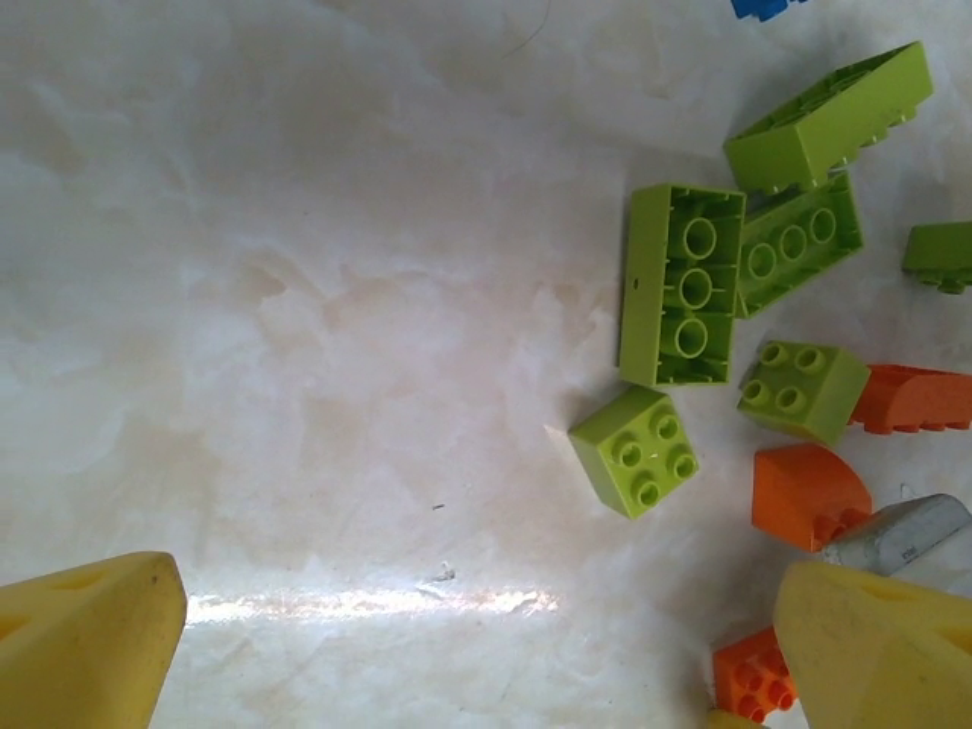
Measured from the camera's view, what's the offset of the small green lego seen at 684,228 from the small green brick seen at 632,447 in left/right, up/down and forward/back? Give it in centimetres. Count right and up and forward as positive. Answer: +1.5, +7.0, -0.5
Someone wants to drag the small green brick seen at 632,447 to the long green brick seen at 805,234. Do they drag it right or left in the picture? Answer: right
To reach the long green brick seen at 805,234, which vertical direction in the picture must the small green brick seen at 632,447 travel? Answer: up
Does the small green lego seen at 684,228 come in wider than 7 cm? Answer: no
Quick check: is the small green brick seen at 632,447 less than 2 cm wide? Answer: no
